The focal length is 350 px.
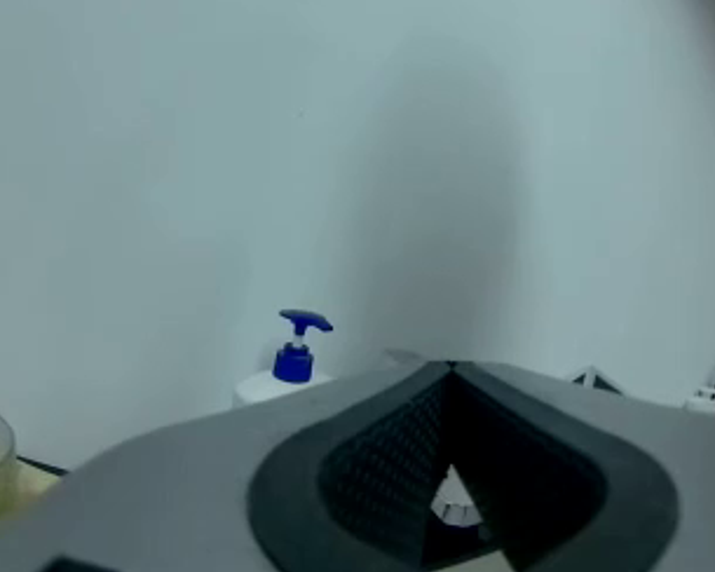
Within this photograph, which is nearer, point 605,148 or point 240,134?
point 240,134

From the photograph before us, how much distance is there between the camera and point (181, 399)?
343 mm

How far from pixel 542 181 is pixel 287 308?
1.234 feet

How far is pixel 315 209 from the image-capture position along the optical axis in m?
0.35

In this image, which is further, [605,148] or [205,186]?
[605,148]

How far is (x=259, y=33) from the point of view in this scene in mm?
293

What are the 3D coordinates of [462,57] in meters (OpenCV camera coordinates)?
(0.124, -0.284, 0.363)

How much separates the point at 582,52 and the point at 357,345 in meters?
0.59

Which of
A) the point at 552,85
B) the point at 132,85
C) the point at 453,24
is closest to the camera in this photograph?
the point at 132,85

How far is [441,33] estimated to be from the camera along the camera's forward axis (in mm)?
348

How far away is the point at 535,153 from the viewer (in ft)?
1.40

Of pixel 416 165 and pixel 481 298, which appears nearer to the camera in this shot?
pixel 416 165

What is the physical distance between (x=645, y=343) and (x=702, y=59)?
37.75 inches

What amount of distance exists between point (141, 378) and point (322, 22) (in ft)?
1.28

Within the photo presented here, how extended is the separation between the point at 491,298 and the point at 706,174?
35.28 inches

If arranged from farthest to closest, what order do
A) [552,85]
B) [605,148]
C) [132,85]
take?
1. [605,148]
2. [552,85]
3. [132,85]

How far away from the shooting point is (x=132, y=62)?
265 millimetres

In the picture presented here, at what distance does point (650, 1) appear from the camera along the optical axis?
0.49m

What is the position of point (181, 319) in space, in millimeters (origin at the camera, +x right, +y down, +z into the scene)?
(-160, 36, 330)

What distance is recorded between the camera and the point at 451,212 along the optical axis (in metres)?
0.40

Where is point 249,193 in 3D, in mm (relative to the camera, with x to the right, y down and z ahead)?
(-103, -82, 327)

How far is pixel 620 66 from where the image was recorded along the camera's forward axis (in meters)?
0.47

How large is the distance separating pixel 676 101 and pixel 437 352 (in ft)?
2.85
